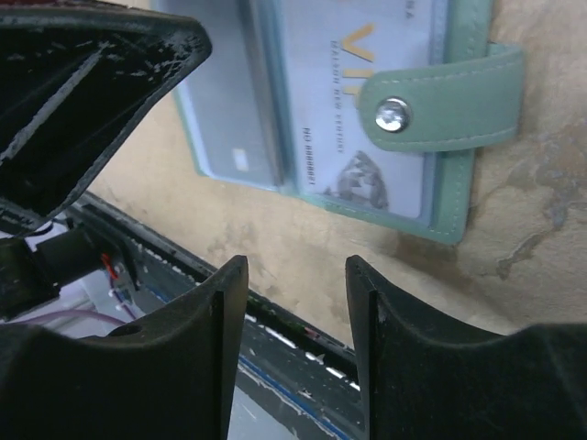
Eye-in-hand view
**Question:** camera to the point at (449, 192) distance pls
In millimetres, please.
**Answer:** Around 118 millimetres

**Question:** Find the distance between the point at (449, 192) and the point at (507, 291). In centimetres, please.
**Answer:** Around 4.1 centimetres

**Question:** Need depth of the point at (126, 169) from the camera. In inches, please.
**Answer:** Around 12.5 inches

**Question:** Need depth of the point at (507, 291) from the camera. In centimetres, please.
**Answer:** Around 12.3 centimetres

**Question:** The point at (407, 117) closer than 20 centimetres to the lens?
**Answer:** Yes

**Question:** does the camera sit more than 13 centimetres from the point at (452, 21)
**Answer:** No

